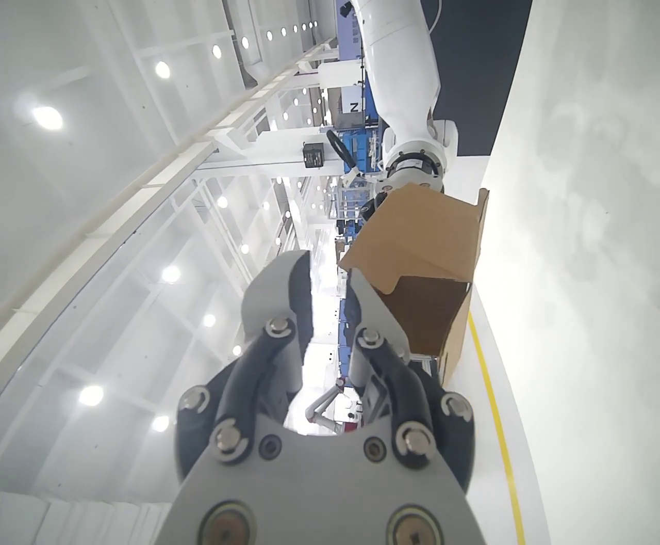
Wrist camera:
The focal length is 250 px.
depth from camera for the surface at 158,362 4.8m.
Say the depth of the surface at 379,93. 0.3m.
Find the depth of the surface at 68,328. 3.4m.
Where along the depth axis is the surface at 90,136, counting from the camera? 3.6m.
